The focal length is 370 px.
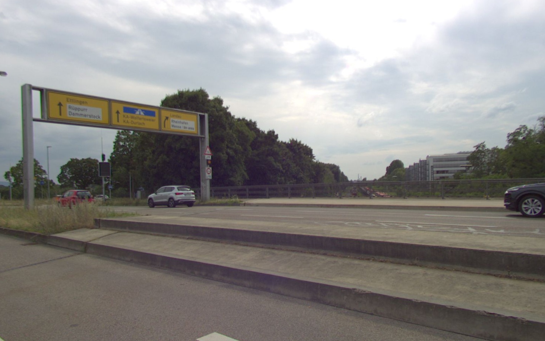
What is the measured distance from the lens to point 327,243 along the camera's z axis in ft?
21.3

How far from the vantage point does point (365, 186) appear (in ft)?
80.2

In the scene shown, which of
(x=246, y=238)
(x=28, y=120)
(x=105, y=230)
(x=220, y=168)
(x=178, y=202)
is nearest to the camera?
(x=246, y=238)

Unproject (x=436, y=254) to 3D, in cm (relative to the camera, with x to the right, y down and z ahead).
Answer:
(234, 117, 530)

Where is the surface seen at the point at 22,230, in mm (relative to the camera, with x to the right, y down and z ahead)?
(-9295, 2179, 13578)

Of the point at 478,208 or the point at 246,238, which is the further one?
the point at 478,208

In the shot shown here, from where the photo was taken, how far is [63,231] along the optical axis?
12139mm

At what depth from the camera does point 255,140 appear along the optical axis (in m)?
57.5

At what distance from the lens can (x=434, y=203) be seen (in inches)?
777

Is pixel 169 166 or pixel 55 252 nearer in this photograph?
pixel 55 252

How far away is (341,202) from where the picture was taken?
79.2ft

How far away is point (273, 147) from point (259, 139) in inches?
119

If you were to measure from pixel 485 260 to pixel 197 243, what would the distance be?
5.86 meters

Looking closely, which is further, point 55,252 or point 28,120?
point 28,120

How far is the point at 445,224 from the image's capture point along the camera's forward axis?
36.2ft

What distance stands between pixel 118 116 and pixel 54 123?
3910 mm

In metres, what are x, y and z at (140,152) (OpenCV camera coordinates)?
(-17.10, -2.20, 47.88)

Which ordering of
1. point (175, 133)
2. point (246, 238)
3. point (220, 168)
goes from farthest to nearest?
point (220, 168), point (175, 133), point (246, 238)

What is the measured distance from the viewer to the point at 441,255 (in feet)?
17.2

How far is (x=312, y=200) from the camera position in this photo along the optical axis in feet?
91.1

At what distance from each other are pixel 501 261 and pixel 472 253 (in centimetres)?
34

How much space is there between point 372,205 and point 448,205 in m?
3.89

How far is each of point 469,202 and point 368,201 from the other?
5.62m
